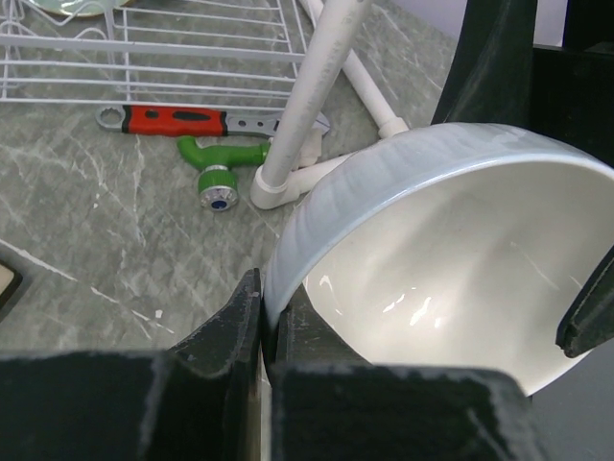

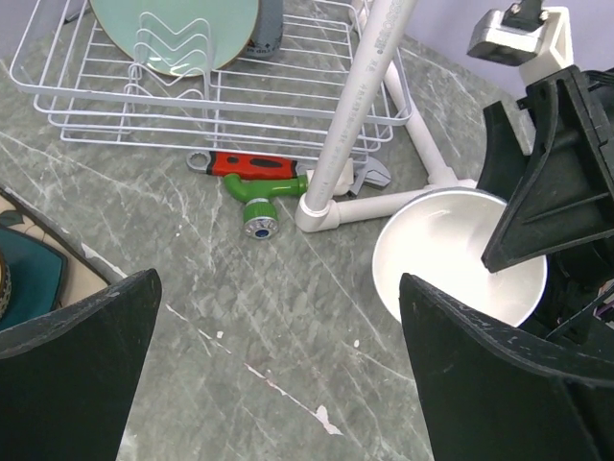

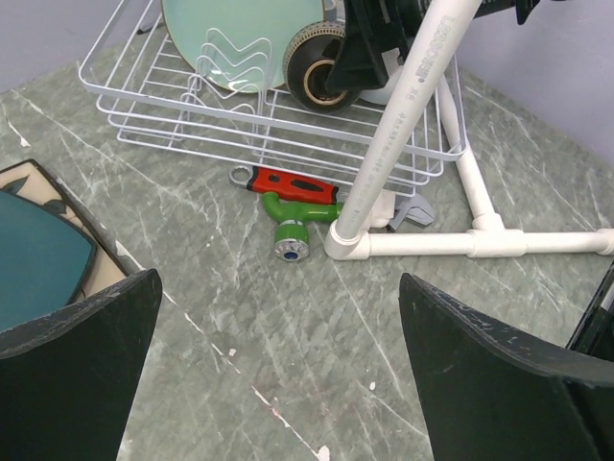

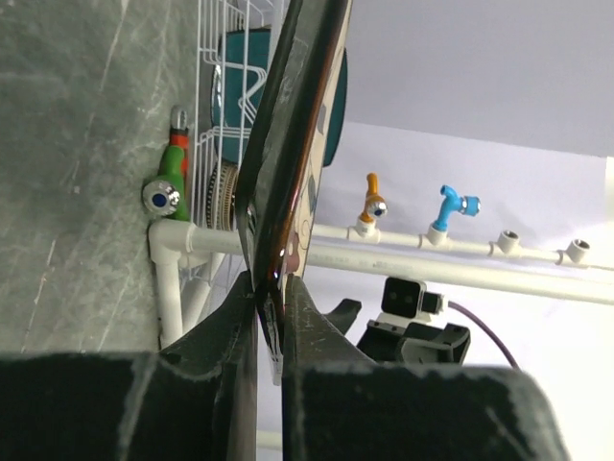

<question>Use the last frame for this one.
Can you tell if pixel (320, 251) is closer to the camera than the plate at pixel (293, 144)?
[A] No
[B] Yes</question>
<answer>[A] No</answer>
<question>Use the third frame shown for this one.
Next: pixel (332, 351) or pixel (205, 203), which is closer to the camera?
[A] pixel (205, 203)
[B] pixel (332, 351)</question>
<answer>[B] pixel (332, 351)</answer>
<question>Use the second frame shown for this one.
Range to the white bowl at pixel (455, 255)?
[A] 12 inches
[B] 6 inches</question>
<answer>[A] 12 inches</answer>
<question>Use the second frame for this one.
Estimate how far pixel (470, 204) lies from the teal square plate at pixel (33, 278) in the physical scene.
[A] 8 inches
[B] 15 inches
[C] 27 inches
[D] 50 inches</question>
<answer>[B] 15 inches</answer>
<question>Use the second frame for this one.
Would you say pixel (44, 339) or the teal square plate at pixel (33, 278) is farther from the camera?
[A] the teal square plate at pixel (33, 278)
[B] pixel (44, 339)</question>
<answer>[A] the teal square plate at pixel (33, 278)</answer>
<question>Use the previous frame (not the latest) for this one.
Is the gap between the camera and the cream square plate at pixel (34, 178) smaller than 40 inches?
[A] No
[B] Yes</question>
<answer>[B] Yes</answer>
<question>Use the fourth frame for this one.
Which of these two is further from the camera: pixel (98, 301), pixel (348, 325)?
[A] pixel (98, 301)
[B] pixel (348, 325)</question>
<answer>[B] pixel (348, 325)</answer>
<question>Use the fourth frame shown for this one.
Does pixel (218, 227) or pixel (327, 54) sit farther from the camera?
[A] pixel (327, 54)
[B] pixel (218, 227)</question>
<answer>[B] pixel (218, 227)</answer>
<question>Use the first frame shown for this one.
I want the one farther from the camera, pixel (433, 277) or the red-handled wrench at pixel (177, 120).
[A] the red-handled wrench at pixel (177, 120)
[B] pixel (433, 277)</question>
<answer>[A] the red-handled wrench at pixel (177, 120)</answer>
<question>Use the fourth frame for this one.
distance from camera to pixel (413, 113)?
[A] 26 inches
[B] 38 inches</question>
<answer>[B] 38 inches</answer>
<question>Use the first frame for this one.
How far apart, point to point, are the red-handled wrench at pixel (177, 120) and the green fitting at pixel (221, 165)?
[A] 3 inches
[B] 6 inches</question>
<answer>[A] 3 inches</answer>
